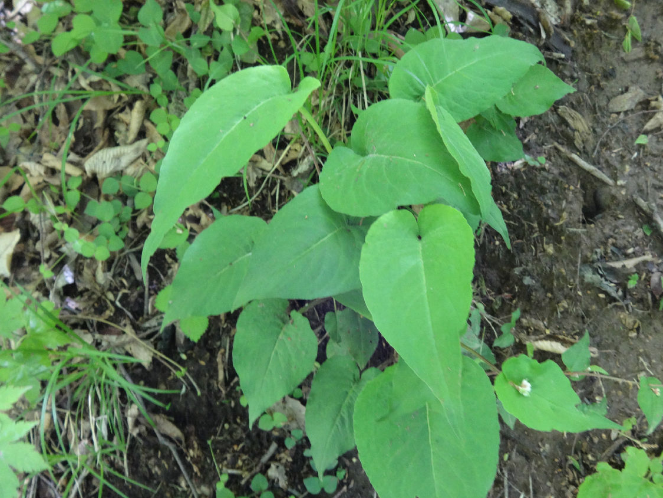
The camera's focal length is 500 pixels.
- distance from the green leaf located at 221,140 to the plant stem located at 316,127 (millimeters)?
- 74 mm
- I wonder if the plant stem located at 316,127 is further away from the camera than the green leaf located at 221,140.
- yes
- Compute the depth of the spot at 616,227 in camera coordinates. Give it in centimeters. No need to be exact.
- 43 cm
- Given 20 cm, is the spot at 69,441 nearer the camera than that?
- no
